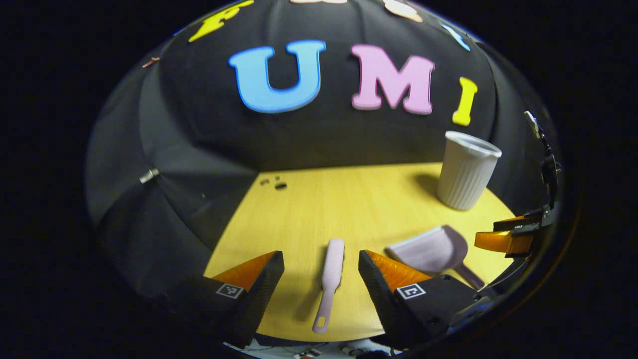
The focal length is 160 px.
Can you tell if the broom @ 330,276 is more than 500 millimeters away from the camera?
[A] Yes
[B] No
B

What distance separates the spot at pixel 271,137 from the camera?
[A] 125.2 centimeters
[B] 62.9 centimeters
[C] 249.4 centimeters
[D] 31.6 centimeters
B

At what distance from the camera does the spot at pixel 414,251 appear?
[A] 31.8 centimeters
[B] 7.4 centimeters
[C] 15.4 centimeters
A

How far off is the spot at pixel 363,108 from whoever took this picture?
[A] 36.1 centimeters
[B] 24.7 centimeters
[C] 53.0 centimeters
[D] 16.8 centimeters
C

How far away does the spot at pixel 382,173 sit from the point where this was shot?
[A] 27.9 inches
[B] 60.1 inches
A

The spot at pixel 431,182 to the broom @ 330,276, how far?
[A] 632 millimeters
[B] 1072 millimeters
A

